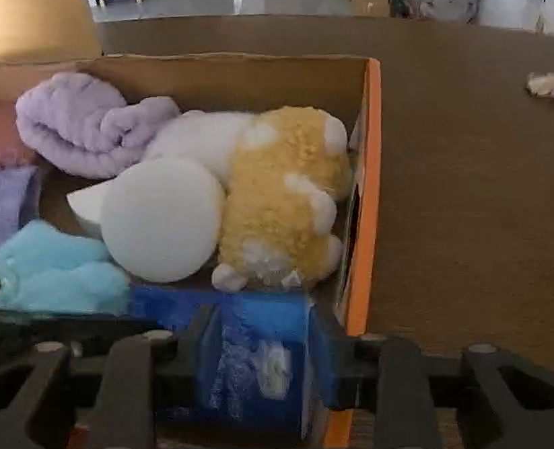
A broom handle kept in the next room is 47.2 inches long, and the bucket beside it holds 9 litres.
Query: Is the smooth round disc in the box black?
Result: No, it's white.
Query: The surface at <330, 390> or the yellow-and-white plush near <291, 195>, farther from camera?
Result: the yellow-and-white plush near <291, 195>
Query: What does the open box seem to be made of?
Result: Cardboard
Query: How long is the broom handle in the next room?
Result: The broom handle is 47.2 inches long.
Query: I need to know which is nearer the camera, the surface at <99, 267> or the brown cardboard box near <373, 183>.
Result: the brown cardboard box near <373, 183>
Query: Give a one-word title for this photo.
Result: Assortment
